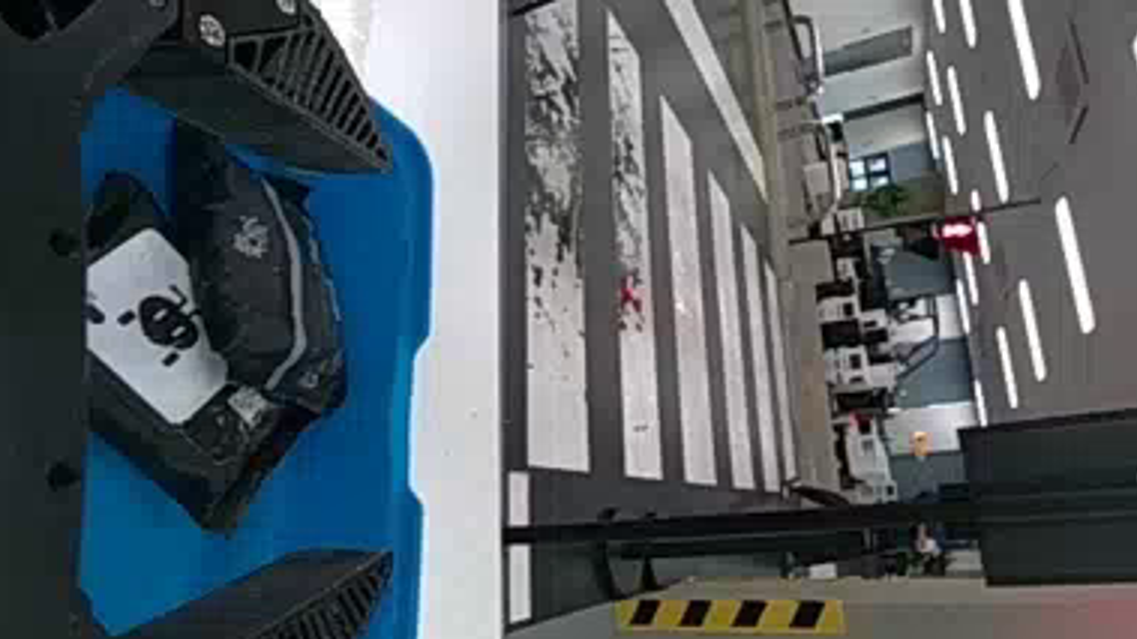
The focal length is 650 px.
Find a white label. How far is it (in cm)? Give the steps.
Location: (145, 331)
Edge pixels: (113, 371), (191, 292)
Apparent size = √((191 - 113)² + (371 - 292)²) = 111 px
Physical size ≈ 4.4 cm
Depth = focal length · physical size / apparent size = 650 · 4.4 / 111 = 25.8 cm
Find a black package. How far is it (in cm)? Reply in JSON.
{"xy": [262, 277], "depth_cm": 28.9}
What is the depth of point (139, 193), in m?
0.275
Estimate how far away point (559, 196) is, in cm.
241.9
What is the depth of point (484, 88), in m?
0.588
